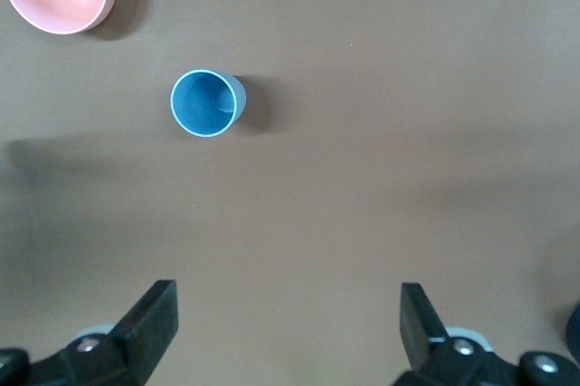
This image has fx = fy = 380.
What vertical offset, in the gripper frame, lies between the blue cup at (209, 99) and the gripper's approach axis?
Up 9.1 cm

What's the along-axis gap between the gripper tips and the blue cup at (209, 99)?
38.8 cm

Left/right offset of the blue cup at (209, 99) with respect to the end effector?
Left 13.8 cm

